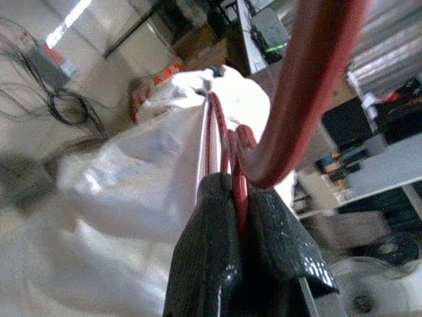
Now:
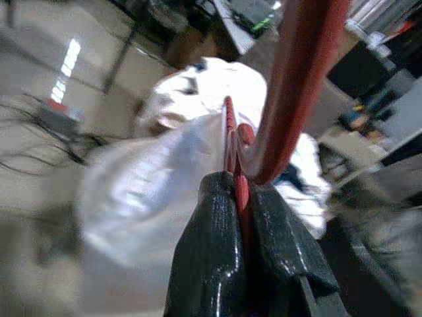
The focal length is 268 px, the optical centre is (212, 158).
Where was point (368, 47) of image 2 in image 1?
[362, 105]
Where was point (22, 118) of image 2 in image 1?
[11, 55]
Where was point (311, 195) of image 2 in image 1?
hidden
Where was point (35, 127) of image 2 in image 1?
[22, 69]
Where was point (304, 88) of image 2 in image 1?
on the gripper
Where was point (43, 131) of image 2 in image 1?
[30, 75]
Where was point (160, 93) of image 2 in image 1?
[176, 85]
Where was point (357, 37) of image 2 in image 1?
[354, 92]
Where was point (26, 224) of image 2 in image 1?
out of view
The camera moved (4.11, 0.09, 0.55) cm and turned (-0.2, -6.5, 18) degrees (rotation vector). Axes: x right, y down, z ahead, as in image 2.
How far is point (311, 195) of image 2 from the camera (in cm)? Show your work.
In image 1: hidden, so can't triangulate
Depth ≈ 55.6 cm
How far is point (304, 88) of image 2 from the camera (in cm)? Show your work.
In image 1: it moves with the camera, so can't triangulate
Depth ≈ 4.9 cm
